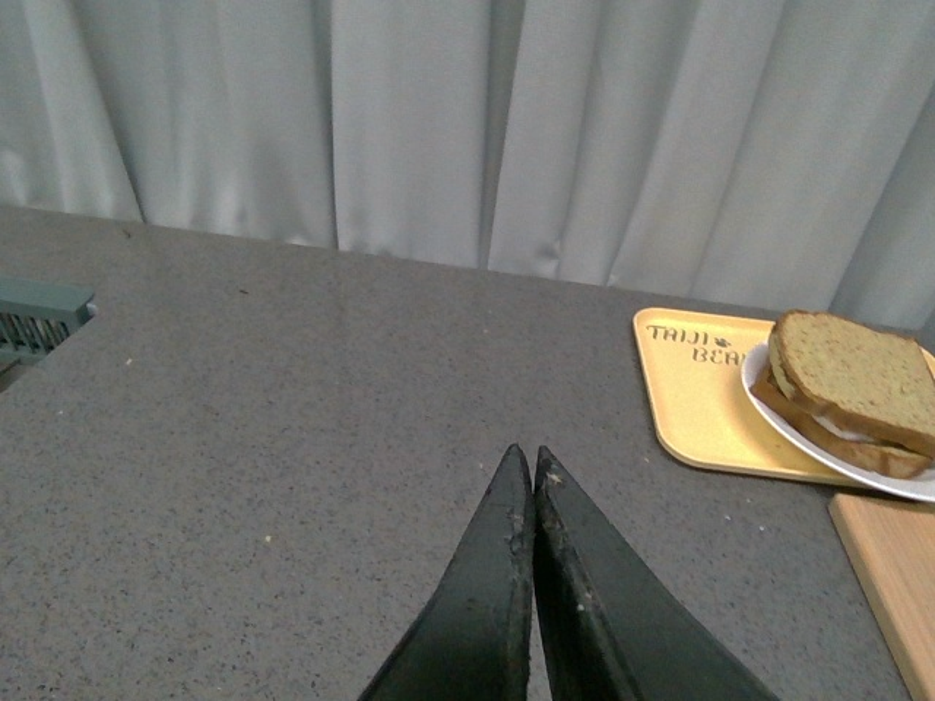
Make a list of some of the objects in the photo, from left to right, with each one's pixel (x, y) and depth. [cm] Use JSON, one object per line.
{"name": "gray-green plastic object", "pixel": [35, 317], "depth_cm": 58.6}
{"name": "yellow tray", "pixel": [703, 414], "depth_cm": 51.1}
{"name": "white curtain", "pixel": [772, 154], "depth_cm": 57.2}
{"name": "sandwich", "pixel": [864, 396], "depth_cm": 44.3}
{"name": "wooden cutting board", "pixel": [888, 544], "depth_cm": 39.9}
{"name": "white plate", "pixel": [922, 487], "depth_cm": 42.3}

